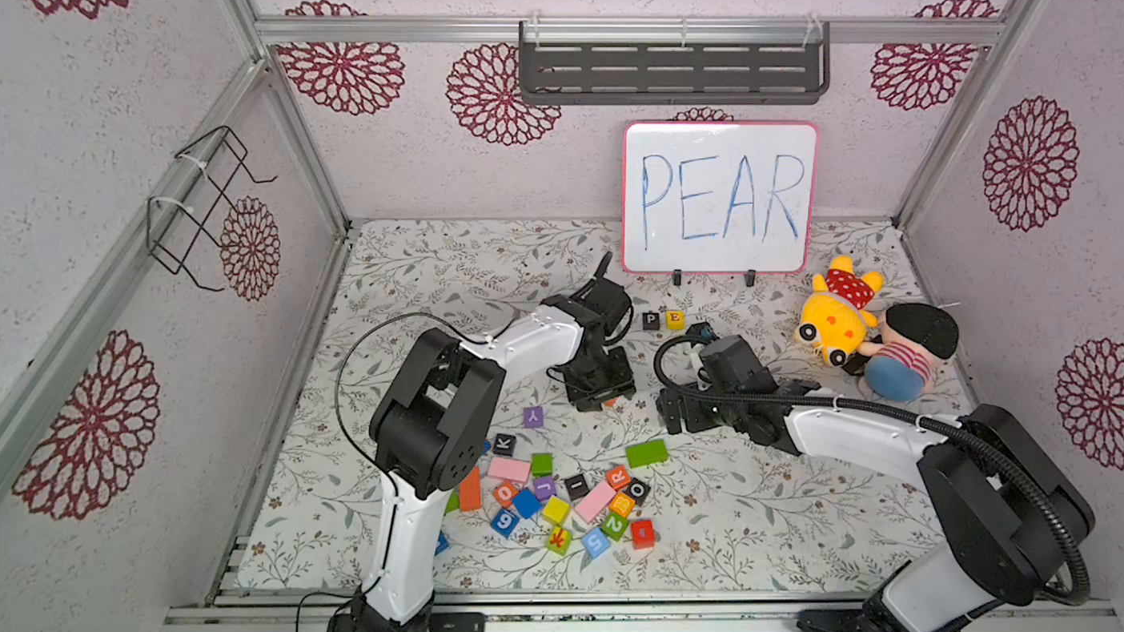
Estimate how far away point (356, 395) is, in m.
0.98
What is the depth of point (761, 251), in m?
1.11
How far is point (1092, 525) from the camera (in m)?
0.47
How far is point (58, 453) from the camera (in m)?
0.62
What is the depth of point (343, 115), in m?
1.08
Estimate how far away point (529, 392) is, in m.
0.99
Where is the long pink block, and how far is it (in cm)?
(598, 497), 87.0 cm
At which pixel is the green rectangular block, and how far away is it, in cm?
(649, 452), 92.2 cm
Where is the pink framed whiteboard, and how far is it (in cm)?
(700, 197), 108.6 cm
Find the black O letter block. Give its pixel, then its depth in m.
(637, 489), 0.872 m
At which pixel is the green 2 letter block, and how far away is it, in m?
(614, 525), 0.839 m
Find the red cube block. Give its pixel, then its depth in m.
(644, 534), 0.821 m
